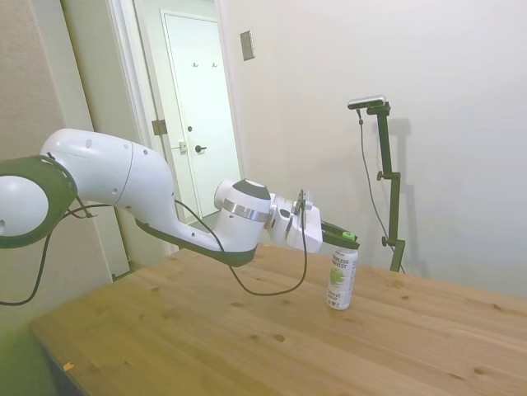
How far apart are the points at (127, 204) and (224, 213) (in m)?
0.205
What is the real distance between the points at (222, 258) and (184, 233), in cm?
10.0
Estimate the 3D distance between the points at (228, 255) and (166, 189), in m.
0.194
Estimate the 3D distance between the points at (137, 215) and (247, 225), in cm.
20.9
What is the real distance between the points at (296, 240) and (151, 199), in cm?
31.3
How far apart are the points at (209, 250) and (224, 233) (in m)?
0.046
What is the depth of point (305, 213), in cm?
79.4
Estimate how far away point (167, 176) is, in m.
0.532
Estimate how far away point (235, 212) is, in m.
0.648
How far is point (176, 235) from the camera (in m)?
0.582
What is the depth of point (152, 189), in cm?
51.5
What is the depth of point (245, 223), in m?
0.648
